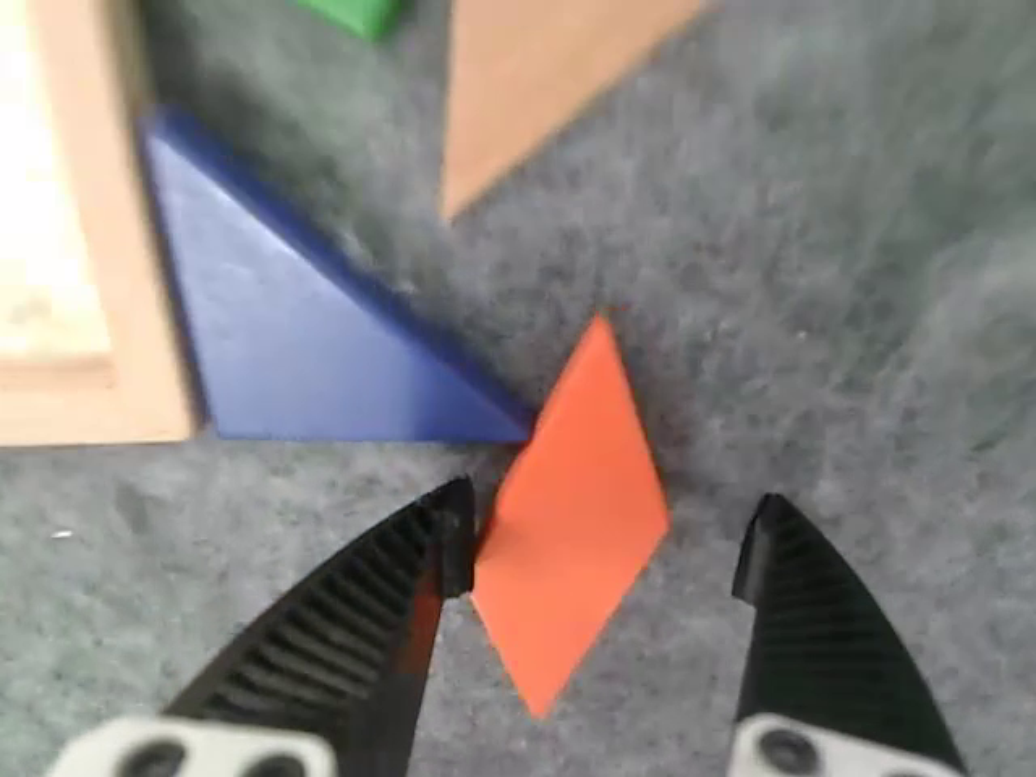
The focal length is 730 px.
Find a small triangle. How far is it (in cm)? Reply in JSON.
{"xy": [308, 352], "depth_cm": 11.1}
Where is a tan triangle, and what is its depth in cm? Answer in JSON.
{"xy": [530, 60], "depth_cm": 10.0}
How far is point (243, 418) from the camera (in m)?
0.116
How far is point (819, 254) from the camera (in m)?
0.111
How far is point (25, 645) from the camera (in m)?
0.147
